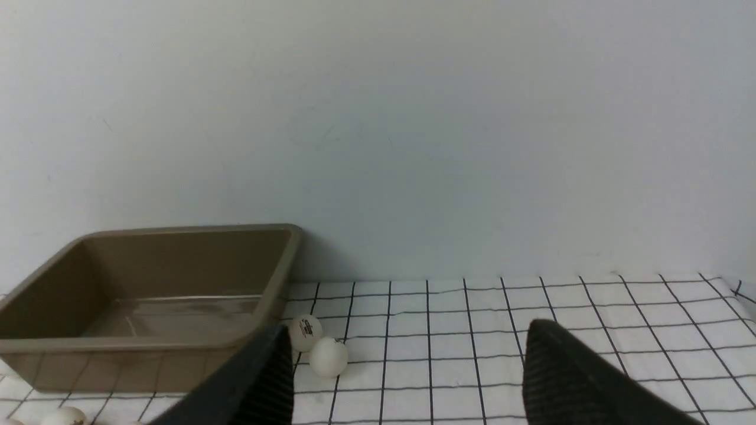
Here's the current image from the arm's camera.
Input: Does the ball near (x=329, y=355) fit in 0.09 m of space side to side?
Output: Yes
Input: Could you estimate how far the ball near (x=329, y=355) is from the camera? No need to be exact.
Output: 54 cm
